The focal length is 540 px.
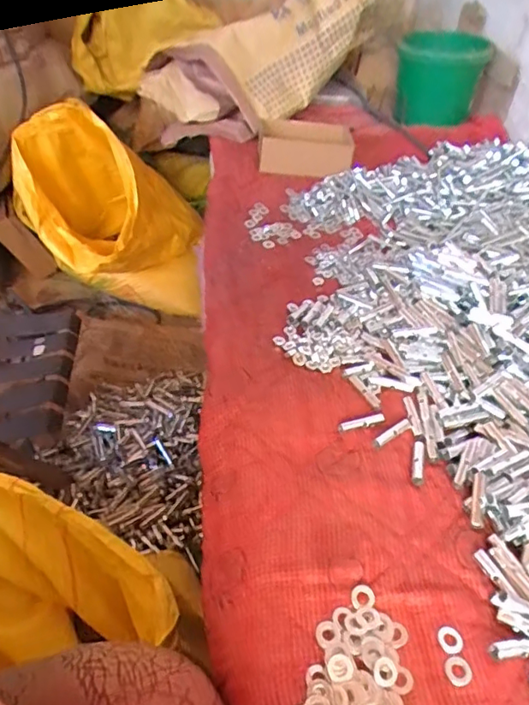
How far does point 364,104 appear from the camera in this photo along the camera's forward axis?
1100mm

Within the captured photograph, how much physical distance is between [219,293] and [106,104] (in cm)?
107.3

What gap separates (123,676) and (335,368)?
0.326m

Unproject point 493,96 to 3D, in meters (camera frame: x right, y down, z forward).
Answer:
(0.432, -0.484, 1.019)

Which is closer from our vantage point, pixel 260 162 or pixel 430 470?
pixel 430 470

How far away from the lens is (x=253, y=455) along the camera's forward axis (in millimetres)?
464

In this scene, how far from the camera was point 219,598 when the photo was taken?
0.383 metres

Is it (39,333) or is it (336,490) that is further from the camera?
(39,333)

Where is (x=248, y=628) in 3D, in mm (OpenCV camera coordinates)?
(-10, 183, 357)

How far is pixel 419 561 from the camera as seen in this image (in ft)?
1.273

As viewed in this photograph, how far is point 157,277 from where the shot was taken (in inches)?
47.11

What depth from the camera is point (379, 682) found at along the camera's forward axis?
329 mm

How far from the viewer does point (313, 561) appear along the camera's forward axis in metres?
0.377

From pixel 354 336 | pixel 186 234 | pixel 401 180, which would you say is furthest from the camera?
pixel 186 234

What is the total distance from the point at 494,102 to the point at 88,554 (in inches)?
40.33

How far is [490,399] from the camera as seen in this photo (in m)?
0.501

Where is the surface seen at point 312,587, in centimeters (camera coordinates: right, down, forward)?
(3.3, 15.9, 36.6)

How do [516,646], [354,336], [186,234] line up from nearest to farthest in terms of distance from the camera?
1. [516,646]
2. [354,336]
3. [186,234]

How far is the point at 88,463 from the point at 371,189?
61.3cm

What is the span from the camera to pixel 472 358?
0.539m

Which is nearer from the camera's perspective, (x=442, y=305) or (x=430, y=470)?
(x=430, y=470)

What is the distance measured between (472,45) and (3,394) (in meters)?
0.999

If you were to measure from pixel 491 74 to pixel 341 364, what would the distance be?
2.616 feet
